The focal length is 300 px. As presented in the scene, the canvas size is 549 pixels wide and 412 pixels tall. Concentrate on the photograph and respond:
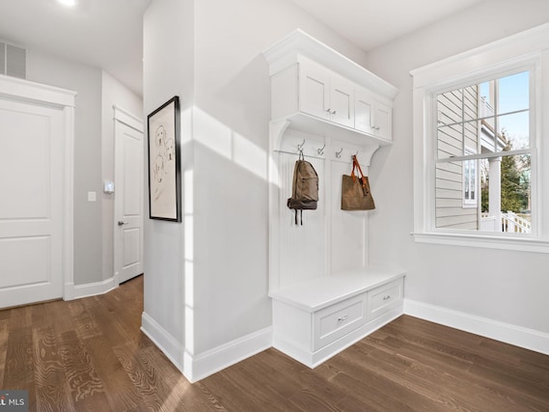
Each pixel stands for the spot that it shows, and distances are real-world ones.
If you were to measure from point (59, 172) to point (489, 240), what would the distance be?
4429 millimetres

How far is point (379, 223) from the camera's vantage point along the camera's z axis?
3242mm

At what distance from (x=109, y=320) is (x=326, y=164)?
8.29 feet

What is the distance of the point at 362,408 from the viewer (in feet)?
5.34

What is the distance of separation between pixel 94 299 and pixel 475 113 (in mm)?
4434

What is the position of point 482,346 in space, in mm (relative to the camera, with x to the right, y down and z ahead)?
(1616, 1094, 2343)

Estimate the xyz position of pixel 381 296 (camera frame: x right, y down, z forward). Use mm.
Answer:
(969, 823, 2724)

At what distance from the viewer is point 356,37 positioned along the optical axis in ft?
10.1

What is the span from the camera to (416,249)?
9.75ft

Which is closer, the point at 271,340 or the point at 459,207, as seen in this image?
the point at 271,340

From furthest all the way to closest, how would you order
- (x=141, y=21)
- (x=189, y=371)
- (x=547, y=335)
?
(x=141, y=21)
(x=547, y=335)
(x=189, y=371)

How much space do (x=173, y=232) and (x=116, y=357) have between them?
0.98 metres

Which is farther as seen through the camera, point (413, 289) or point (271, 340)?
point (413, 289)

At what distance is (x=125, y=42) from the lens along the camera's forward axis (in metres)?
3.14

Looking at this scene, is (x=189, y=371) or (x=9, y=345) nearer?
(x=189, y=371)

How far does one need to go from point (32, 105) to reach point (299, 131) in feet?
9.93

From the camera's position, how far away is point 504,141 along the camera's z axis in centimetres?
254

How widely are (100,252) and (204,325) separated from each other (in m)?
2.48

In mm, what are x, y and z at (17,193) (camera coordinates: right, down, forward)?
(-2765, -134, 3172)

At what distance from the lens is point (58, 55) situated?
336 centimetres

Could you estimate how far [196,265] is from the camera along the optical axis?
75.7 inches

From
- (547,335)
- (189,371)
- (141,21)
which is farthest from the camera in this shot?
(141,21)

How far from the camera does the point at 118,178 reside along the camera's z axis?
4022mm
